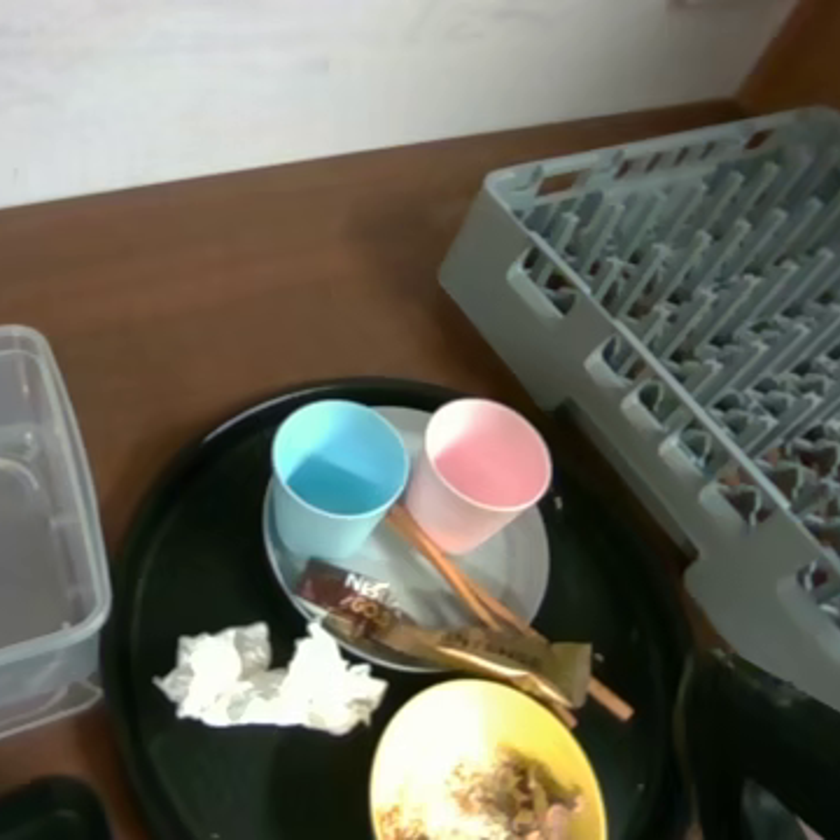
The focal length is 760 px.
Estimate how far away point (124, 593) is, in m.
0.432
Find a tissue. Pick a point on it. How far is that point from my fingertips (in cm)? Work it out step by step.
Where the fingertips would meet: at (323, 689), depth ≈ 9.5 cm
Tissue: at (260, 677), depth ≈ 39.9 cm
Ahead = object depth - fingertip depth = 39.9 - 9.5 = 30.4 cm
Right of the fingertips ≈ -3.6 cm
Down from the fingertips ≈ 10.1 cm
Straight-line distance = sqrt(ahead^2 + right^2 + down^2) = sqrt(30.4^2 + (-3.6)^2 + 10.1^2) = 32.2 cm
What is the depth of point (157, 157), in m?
0.650
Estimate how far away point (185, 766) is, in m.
0.396
